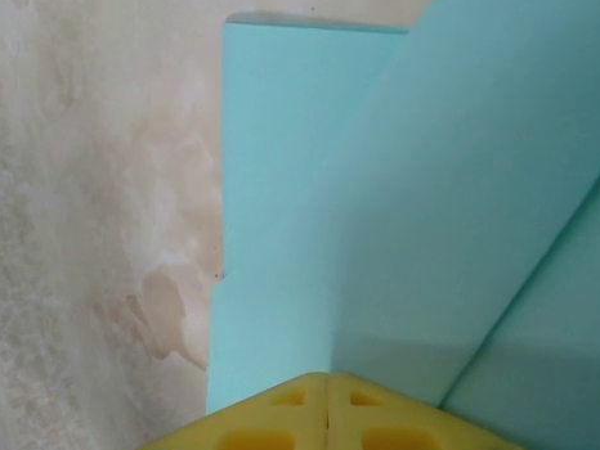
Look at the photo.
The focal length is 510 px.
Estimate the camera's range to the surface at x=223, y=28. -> About 9 centimetres from the camera.
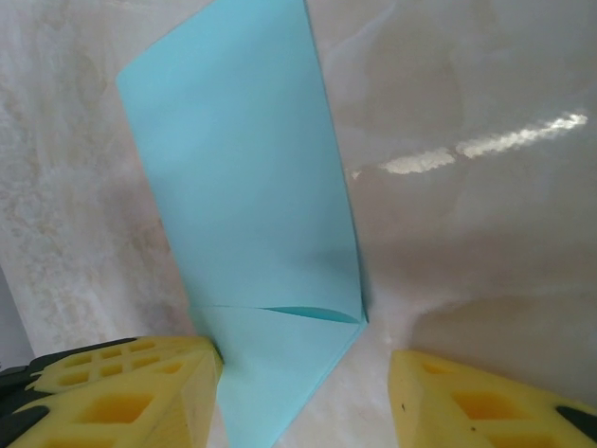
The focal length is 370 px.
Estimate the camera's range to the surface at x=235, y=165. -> About 12 centimetres from the camera.
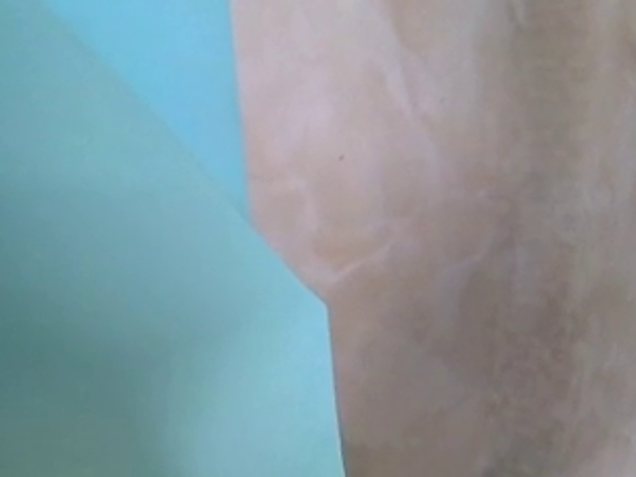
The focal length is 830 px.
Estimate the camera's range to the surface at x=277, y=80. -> About 12 centimetres from the camera.
